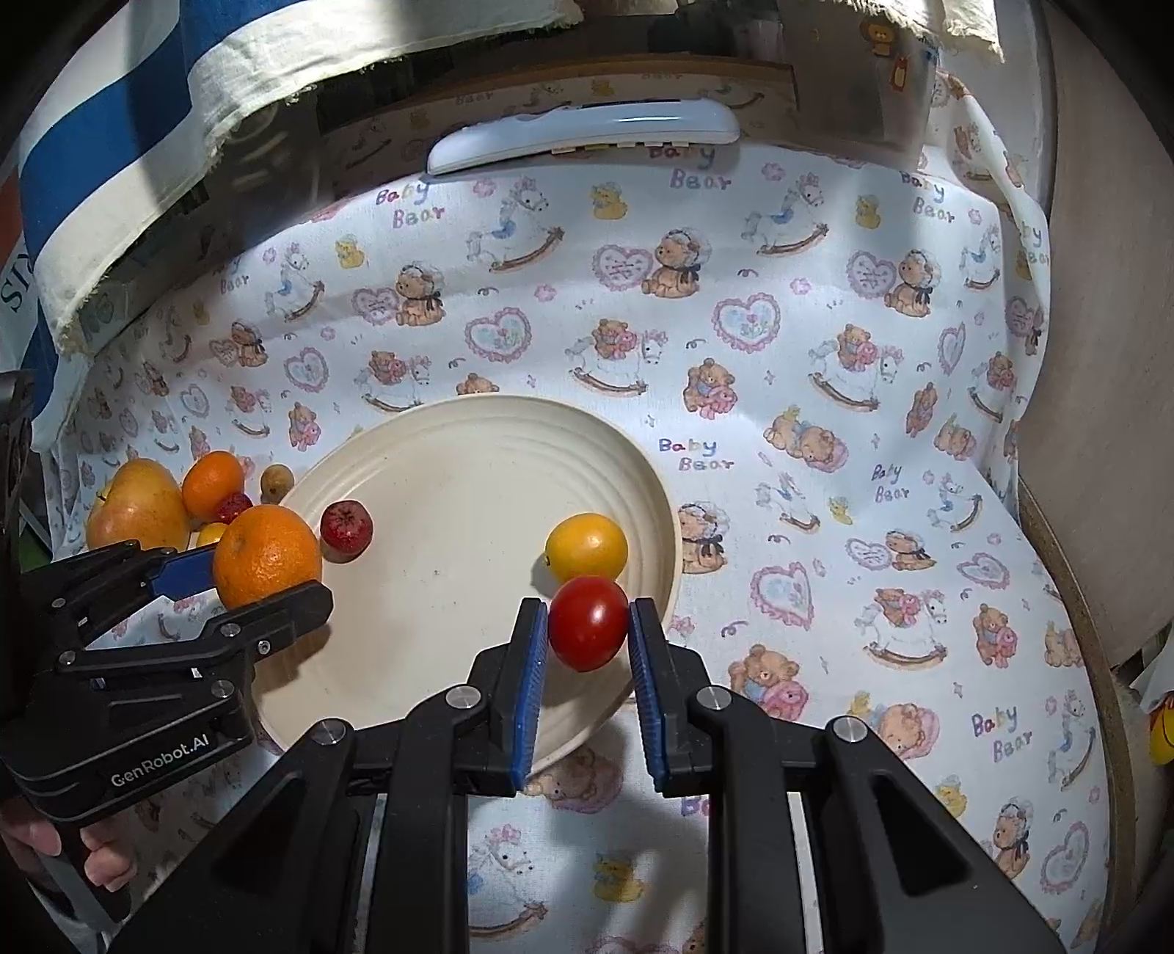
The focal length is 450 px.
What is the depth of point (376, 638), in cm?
16.3
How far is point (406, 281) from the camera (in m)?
0.198
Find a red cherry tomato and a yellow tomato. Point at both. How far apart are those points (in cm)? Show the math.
Red cherry tomato: at (588, 607), depth ≈ 11.5 cm
Yellow tomato: at (588, 544), depth ≈ 15.6 cm
Difference in the image plane ≈ 1.2 cm
Depth difference = 15.6 − 11.5 = 4.1 cm
Distance = √(difference in the image plane² + depth difference²) = √(1.2² + 4.1²) = 4.3 cm
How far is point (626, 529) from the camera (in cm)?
18.2
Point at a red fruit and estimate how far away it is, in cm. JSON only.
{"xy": [348, 528], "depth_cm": 18.5}
